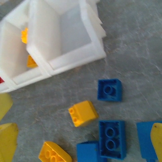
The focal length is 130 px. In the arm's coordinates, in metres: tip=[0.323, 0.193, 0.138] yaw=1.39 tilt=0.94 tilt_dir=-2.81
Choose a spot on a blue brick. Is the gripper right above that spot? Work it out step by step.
Blue brick: pixel (111, 139)
Spot straight below the gripper: (131, 126)
Offset right in the image ≈ -0.022 m
Offset up in the image ≈ -0.016 m
Image right, in the arm's axes = (cos(yaw), sin(yaw)) = (cos(1.39), sin(1.39)) = (0.180, 0.984)
Image up, in the arm's axes = (-sin(yaw), cos(yaw)) = (-0.984, 0.180)
Move = offset right · image right + offset up · image up = -0.022 · (0.180, 0.984) + (-0.016) · (-0.984, 0.180) = (0.012, -0.025) m
Target = tip + move = (0.323, 0.193) + (0.012, -0.025) = (0.335, 0.168) m
Distance to move = √(0.012² + (-0.025)²) = 0.028 m
Lined up (within 0.02 m)? 0.028 ≥ 0.02, so no
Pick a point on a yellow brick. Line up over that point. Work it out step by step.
Yellow brick: pixel (83, 113)
Spot straight below the gripper: (131, 126)
Offset right in the image ≈ -0.066 m
Offset up in the image ≈ 0.020 m
Image right, in the arm's axes = (cos(yaw), sin(yaw)) = (cos(1.39), sin(1.39)) = (0.180, 0.984)
Image up, in the arm's axes = (-sin(yaw), cos(yaw)) = (-0.984, 0.180)
Move = offset right · image right + offset up · image up = -0.066 · (0.180, 0.984) + 0.020 · (-0.984, 0.180) = (-0.032, -0.061) m
Target = tip + move = (0.323, 0.193) + (-0.032, -0.061) = (0.291, 0.132) m
Distance to move = √((-0.032)² + (-0.061)²) = 0.069 m
Lined up already (within 0.02 m)? 0.069 ≥ 0.02, so no
